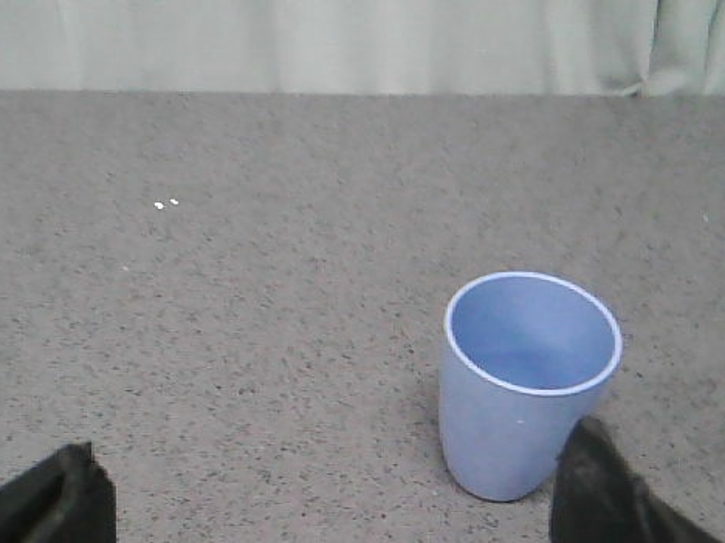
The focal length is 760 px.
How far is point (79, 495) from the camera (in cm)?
9.4
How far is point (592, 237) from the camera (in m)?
0.563
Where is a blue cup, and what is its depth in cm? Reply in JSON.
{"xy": [532, 351], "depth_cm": 39.7}
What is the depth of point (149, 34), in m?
0.667
